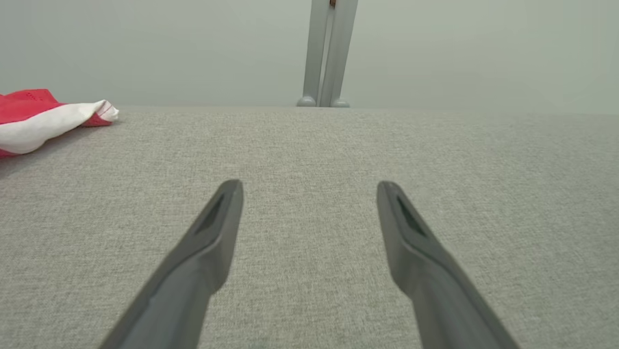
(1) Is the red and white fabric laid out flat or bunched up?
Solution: The part in view looks loosely bunched up rather than laid flat.
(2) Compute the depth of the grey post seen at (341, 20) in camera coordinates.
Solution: Approximately 23.5 inches.
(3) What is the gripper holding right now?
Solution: The gripper isn't holding anything; there is nothing between its fingers.
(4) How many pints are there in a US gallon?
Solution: There are eight pints in a US gallon.
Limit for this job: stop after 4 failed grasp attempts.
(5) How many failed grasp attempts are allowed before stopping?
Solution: 4 failed attempts
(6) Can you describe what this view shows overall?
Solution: Two grey gripper fingers reach out over a wide surface with a grey, woven-looking texture. A piece of red and white fabric lies at the left edge, and a pale, plain background with grey upright bars rises behind the surface.
